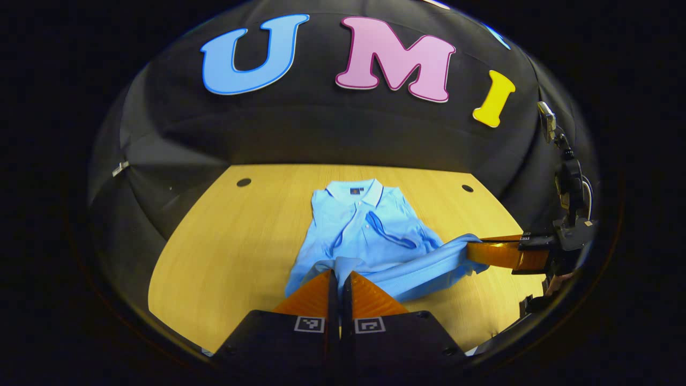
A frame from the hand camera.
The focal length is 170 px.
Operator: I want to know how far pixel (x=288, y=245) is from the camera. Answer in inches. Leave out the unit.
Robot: 13.0
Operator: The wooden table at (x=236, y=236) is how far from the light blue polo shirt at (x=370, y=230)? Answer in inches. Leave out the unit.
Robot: 12.1
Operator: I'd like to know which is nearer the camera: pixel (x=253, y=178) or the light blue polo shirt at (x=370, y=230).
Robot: light blue polo shirt at (x=370, y=230)
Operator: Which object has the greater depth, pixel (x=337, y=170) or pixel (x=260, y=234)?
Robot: pixel (x=337, y=170)
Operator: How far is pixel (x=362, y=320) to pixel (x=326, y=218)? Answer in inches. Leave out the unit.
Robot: 13.0
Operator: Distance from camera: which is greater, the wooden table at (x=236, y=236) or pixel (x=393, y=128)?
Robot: pixel (x=393, y=128)
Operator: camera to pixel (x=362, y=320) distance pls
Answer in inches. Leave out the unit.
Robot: 2.5
